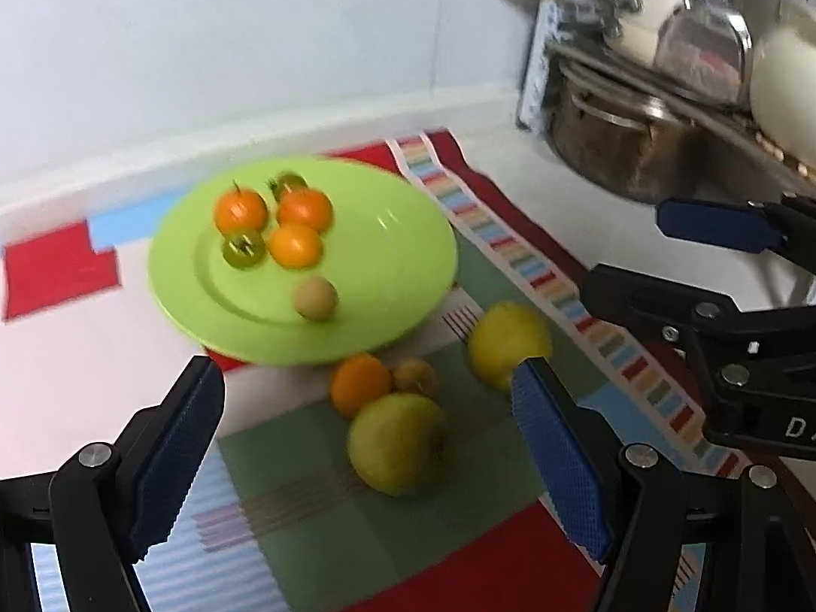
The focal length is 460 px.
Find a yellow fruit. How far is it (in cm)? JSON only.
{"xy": [509, 344], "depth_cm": 23.4}
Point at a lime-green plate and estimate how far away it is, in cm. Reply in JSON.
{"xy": [389, 250], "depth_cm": 34.1}
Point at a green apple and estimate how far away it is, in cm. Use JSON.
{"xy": [396, 442], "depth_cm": 18.9}
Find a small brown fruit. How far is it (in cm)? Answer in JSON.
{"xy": [415, 376], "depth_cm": 23.8}
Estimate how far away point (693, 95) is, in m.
0.332
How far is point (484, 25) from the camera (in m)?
0.456
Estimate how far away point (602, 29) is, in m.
0.464
